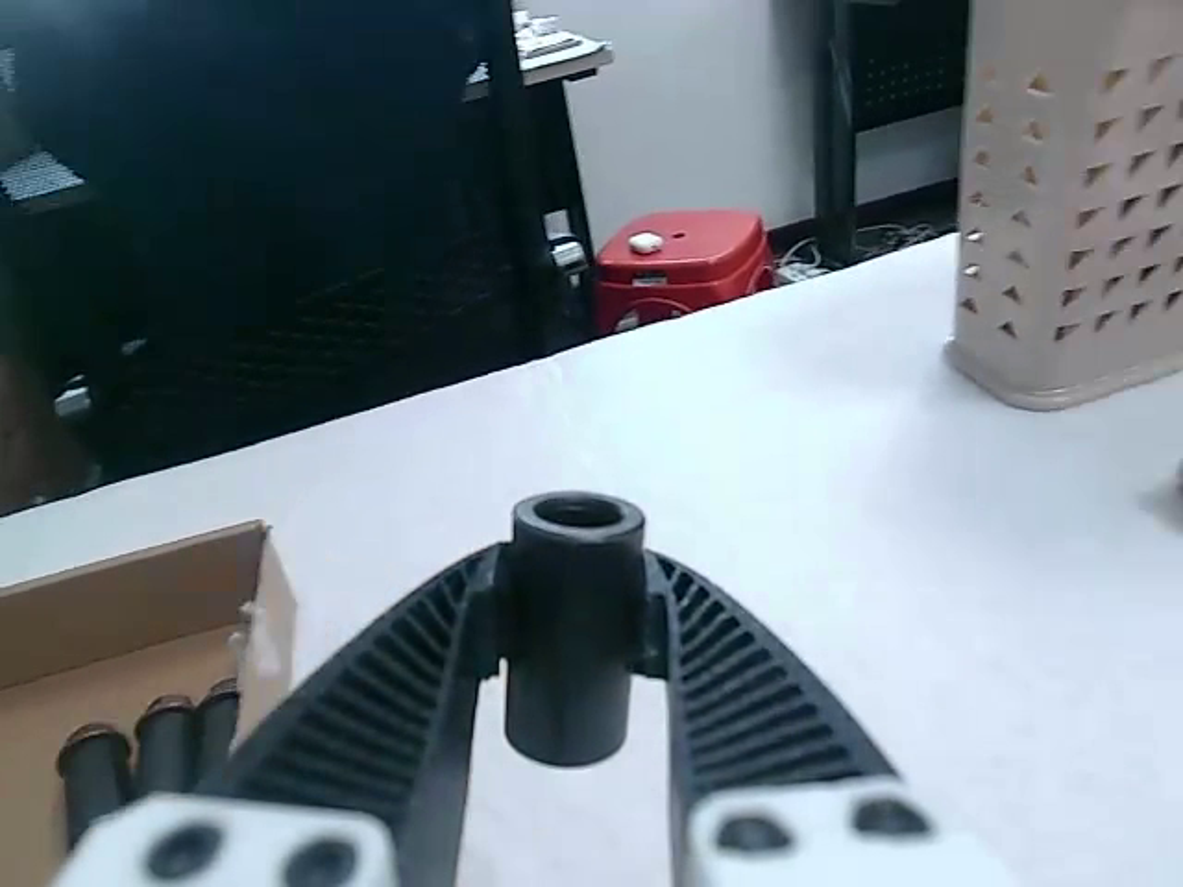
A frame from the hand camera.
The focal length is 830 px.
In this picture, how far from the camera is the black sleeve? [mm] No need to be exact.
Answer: Maybe 117 mm.
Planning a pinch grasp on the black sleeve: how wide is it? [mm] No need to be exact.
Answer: My estimate is 21 mm.
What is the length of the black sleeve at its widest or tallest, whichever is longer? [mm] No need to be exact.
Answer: Looks like 42 mm.
